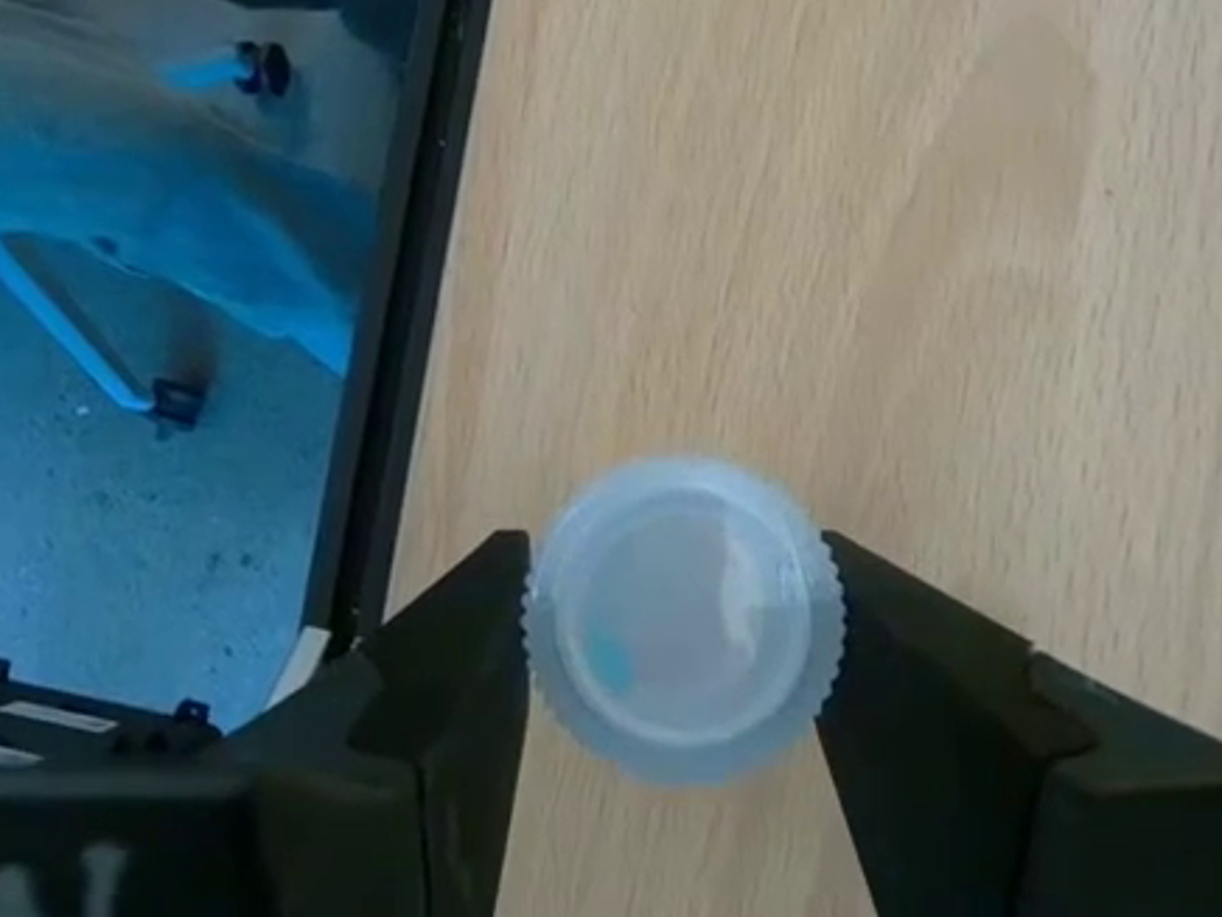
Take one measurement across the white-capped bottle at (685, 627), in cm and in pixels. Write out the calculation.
Physical size ≈ 3.1 cm
Edge pixels: (685, 458), (685, 783)
Size in pixels = 783 − 458 = 325 px
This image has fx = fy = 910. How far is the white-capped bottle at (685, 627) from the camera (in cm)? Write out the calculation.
Depth = focal length × physical size / size in pixels = 910 × 3.1 / 325 = 8.7 cm
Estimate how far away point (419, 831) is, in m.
0.057
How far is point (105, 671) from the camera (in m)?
1.066
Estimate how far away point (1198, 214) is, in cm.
14.5
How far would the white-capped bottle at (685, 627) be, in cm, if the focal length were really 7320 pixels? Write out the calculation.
Depth = focal length × physical size / size in pixels = 7320 × 3.1 / 325 = 69.8 cm
